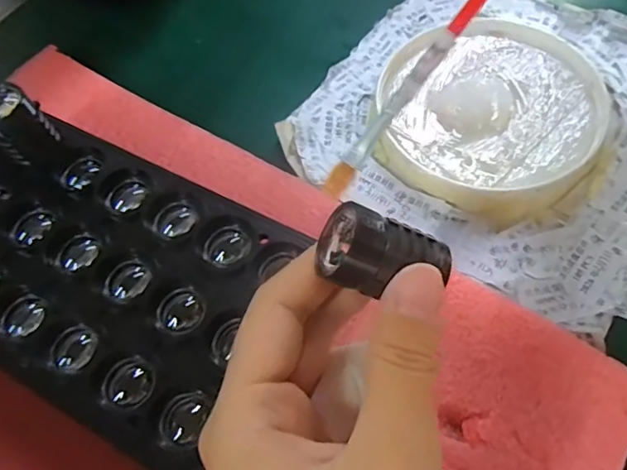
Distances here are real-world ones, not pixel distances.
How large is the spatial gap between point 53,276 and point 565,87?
0.268 metres

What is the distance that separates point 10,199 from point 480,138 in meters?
0.227

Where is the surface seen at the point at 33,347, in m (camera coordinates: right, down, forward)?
(-0.104, 0.042, 0.197)

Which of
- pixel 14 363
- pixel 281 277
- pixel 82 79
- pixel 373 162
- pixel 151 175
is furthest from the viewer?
pixel 82 79

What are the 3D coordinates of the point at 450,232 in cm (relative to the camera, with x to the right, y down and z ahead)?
(6.8, -0.1, 25.3)

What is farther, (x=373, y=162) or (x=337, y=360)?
(x=373, y=162)

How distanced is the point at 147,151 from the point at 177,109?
0.054m

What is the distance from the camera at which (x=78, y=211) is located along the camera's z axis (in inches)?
9.03

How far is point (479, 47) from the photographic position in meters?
0.294

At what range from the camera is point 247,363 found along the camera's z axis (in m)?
0.143

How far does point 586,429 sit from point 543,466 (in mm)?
24

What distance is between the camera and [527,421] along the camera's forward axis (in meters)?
0.200

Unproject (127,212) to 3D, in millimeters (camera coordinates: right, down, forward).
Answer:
(-80, -10, 225)

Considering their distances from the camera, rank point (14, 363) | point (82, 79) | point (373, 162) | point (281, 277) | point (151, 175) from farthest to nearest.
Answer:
point (82, 79) → point (373, 162) → point (151, 175) → point (14, 363) → point (281, 277)

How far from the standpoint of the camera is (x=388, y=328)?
0.434ft

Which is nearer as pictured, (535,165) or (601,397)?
(601,397)

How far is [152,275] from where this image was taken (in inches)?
8.31

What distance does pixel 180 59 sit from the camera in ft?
1.150

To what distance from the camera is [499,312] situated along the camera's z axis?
222mm

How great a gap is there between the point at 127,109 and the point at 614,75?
282 mm

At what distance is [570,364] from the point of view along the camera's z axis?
0.208 meters

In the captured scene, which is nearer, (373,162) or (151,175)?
(151,175)

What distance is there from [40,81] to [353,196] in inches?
8.13
